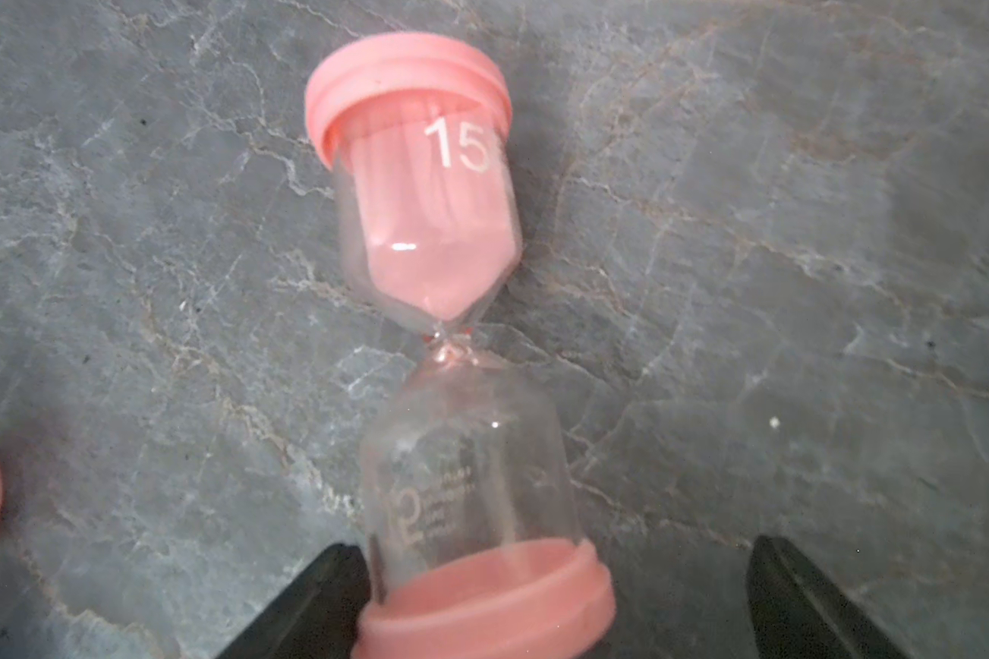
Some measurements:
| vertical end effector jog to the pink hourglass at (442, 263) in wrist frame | Up by 4 cm |
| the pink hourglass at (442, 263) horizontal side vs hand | Left |
